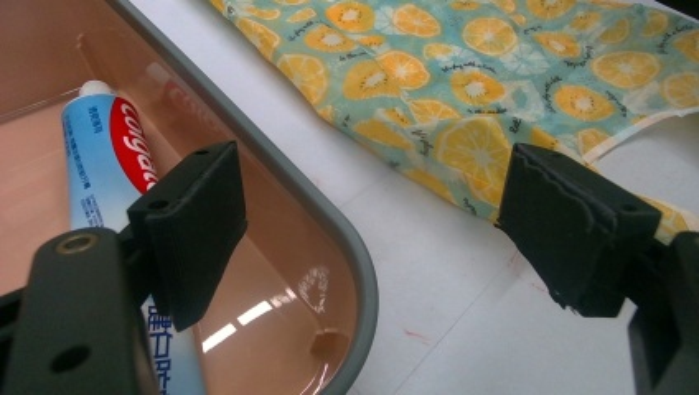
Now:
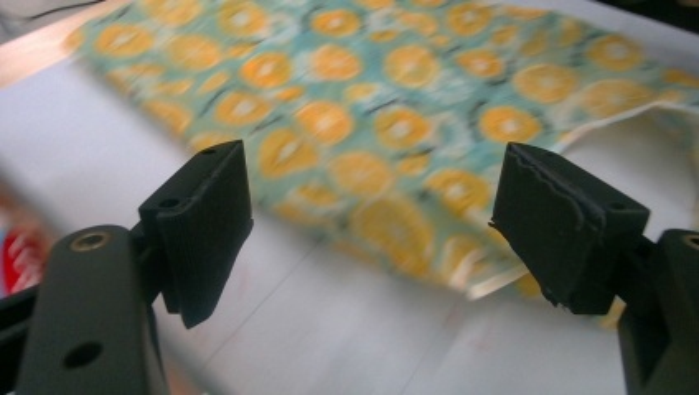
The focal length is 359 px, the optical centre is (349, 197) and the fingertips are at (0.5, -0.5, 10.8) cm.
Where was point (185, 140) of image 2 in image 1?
[276, 56]
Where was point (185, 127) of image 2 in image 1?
[277, 45]
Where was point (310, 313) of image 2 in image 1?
[380, 228]
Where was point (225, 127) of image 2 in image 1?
[314, 52]
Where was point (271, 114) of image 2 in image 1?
[357, 49]
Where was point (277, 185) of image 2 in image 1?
[363, 106]
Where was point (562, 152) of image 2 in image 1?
[637, 135]
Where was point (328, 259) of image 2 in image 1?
[402, 184]
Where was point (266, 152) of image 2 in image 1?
[353, 78]
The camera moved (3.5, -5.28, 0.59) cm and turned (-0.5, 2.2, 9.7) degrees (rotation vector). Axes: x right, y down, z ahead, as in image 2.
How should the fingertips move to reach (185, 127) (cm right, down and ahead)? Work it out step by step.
In image 1: (277, 45)
Lens distortion: small
Corrected for the turn = (277, 45) rotated by (0.5, -2.2, -9.7) degrees = (237, 55)
Shift in y = 55 − 127 = -72 px
Pixels from centre = 55 − 197 = -142 px
Depth = (focal length × move down − pixels from centre × move ahead) / shift = (359 × (-5.28) − (-142) × 0.59) / (-72) = (-1895.52 − (-83.78)) / (-72) = -1811.74 / (-72) = 25.2 cm
Right of the camera = (x − centre x) × depth / focal length = (185 − 349) × 25.2 / 359 = -11.5 cm
Down from the camera = (y − centre y) × depth / focal length = (127 − 197) × 25.2 / 359 = -4.9 cm
From the fingertips = (right, down, depth) − fingertips = (-11.5, -4.9, 25.2) − (0.5, -0.5, 10.8) = (-12.0, -4.4, 14.4) cm
Would closing now pinch that exact spot? no
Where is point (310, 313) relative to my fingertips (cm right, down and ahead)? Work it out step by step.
In image 1: (380, 228)
Lens distortion: small
Corrected for the turn = (380, 228) rotated by (0.5, -2.2, -9.7) degrees = (371, 220)
Shift in y = 220 − 313 = -93 px
Pixels from centre = 220 − 197 = 23 px
Depth = (focal length × move down − pixels from centre × move ahead) / shift = (359 × (-5.28) − 23 × 0.59) / (-93) = (-1895.52 − 13.57) / (-93) = -1909.09 / (-93) = 20.5 cm
Right of the camera = (x − centre x) × depth / focal length = (310 − 349) × 20.5 / 359 = -2.2 cm
Down from the camera = (y − centre y) × depth / focal length = (313 − 197) × 20.5 / 359 = 6.6 cm
From the fingertips = (right, down, depth) − fingertips = (-2.2, 6.6, 20.5) − (0.5, -0.5, 10.8) = (-2.7, 7.1, 9.7) cm
Would closing now pinch that exact spot? no
